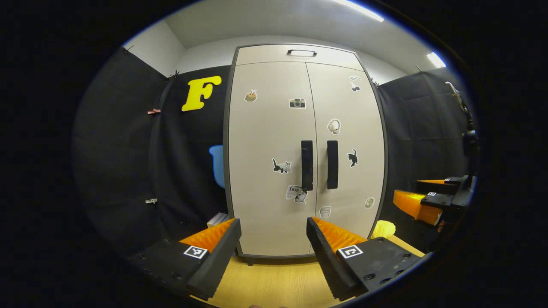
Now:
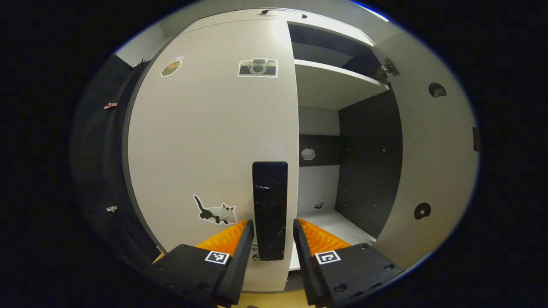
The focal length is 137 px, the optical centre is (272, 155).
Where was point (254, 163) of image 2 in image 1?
[301, 141]
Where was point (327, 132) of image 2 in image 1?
hidden
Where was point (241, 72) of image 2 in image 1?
[290, 105]
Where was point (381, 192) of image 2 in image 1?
hidden
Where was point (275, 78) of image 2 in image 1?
[305, 109]
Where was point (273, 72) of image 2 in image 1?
[304, 106]
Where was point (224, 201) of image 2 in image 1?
[286, 160]
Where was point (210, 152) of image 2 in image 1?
[281, 139]
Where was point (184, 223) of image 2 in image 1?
[261, 175]
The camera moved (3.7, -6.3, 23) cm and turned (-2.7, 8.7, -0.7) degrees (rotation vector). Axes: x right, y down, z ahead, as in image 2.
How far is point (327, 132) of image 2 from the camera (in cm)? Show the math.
In image 1: hidden, so can't triangulate
Depth: about 45.6 cm
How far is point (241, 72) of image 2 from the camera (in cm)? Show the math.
In image 1: (290, 105)
Lens distortion: too large to triangulate
Depth: about 13.8 cm
